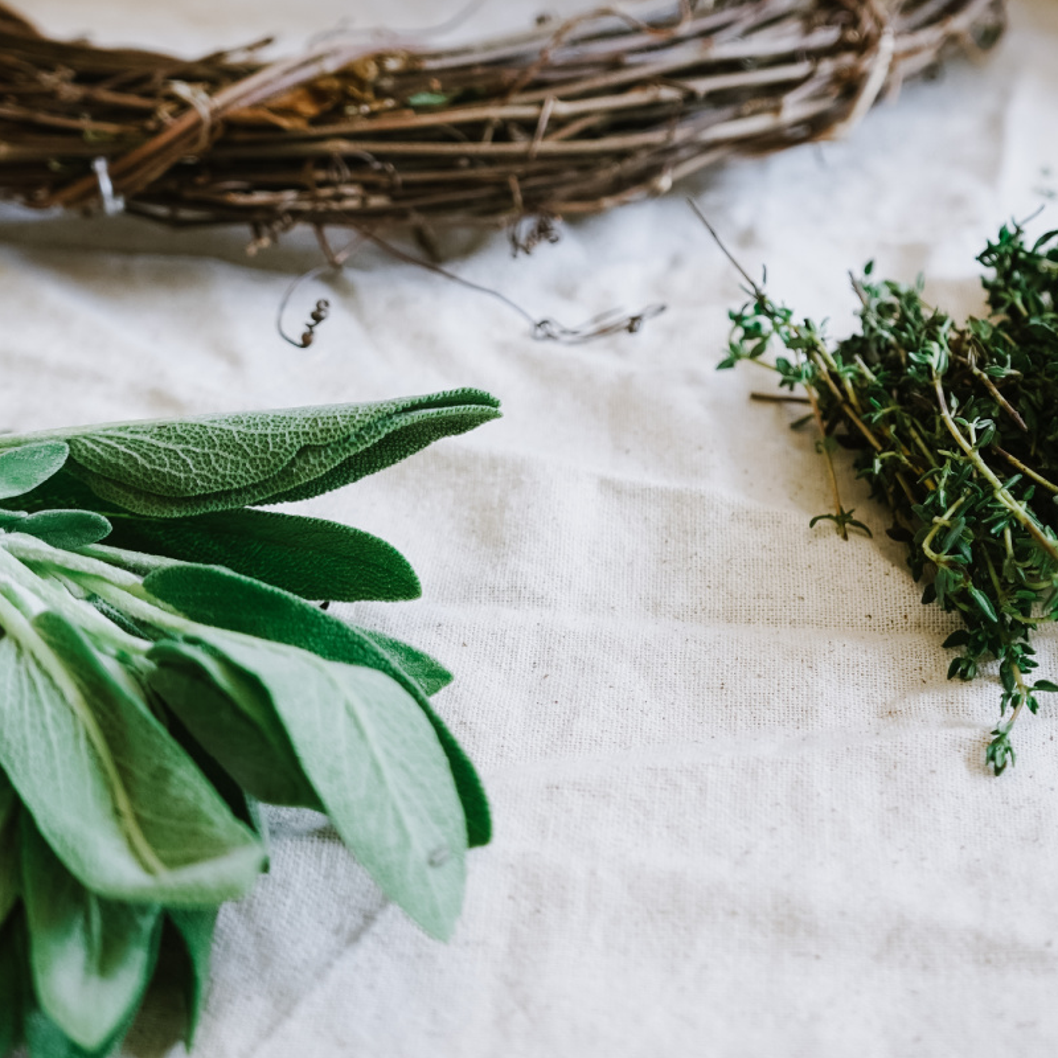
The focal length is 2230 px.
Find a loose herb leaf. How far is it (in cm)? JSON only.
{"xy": [262, 451], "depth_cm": 45.9}
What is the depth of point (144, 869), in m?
0.399
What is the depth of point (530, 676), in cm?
48.7
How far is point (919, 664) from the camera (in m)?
0.490
